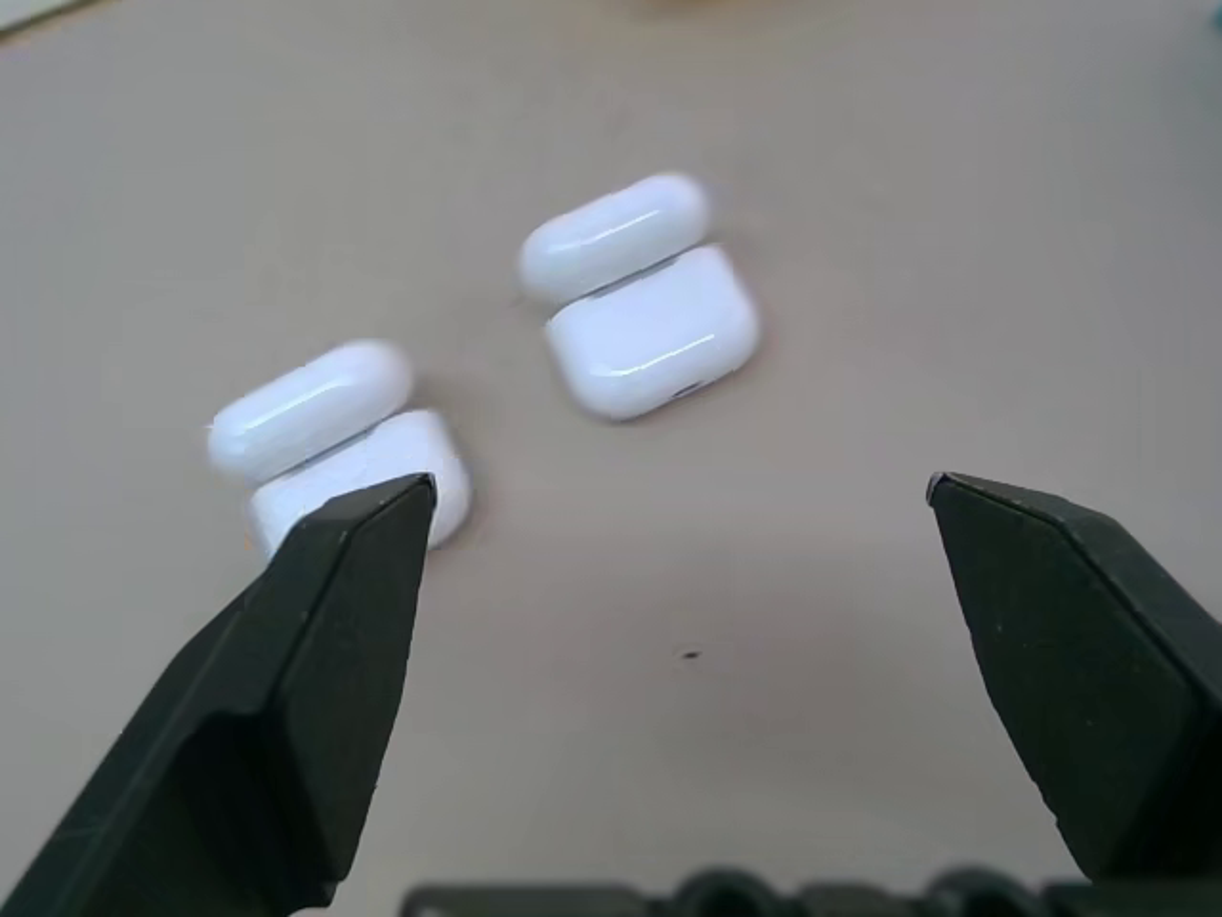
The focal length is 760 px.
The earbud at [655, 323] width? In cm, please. around 4.9 centimetres
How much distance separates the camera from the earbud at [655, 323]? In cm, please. around 18.3 centimetres
